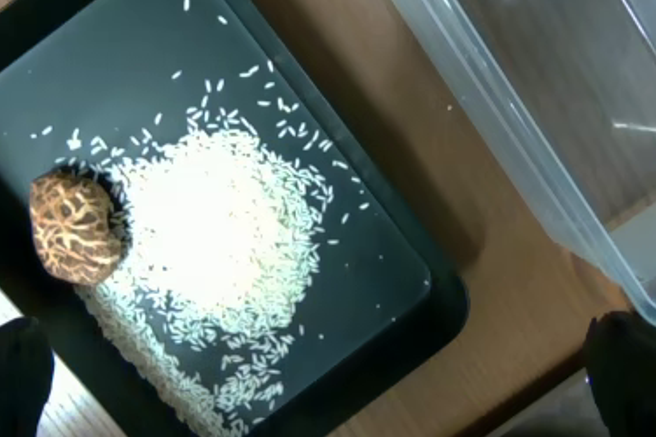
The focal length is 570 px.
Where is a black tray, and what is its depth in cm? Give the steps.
Pixel: (4, 88)
Opposite edges: (12, 3), (335, 425)
Apparent size = sqrt((335 - 12)**2 + (425 - 3)**2) = 531 px
Physical size ~ 28.5 cm
Distance = focal length * physical size / apparent size = 570 * 28.5 / 531 = 30.6 cm
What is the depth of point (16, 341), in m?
0.09
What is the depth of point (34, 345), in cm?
9.1
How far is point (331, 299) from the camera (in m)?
0.33
